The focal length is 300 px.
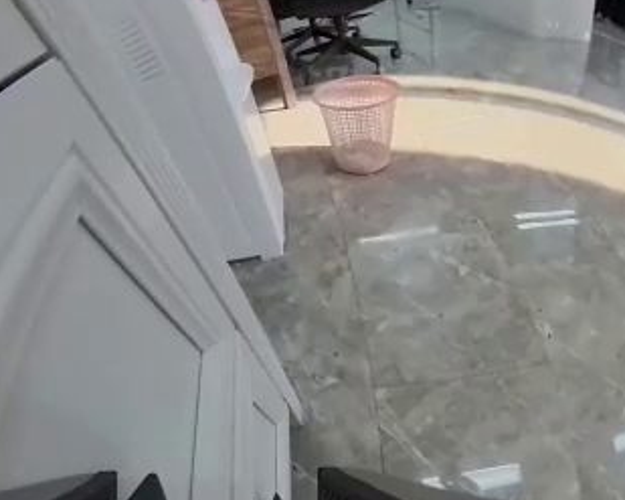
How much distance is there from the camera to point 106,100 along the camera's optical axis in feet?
0.351

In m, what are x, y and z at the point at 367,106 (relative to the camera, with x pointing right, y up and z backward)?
(0.166, 0.411, -0.909)

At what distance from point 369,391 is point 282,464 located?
33.6cm

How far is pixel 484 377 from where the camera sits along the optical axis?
2.000 feet

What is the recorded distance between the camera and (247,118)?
0.712m

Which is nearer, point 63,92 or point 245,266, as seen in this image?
point 63,92

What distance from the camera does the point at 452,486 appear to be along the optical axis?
0.470 metres

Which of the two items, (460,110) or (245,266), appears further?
(460,110)

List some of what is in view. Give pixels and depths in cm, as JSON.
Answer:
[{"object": "pink wastebasket", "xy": [359, 122], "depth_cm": 97.5}]

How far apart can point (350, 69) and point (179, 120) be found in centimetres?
159.0

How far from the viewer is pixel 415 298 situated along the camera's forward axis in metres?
0.760

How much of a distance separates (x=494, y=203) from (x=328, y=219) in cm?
51.3

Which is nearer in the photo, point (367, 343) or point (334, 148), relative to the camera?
point (367, 343)

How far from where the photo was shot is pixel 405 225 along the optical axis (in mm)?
931

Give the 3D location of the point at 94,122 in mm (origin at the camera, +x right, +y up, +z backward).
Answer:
(-81, 56, -101)

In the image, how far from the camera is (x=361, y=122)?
973 mm

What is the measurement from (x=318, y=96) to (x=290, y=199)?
0.358 meters

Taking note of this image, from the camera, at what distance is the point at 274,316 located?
0.772 m
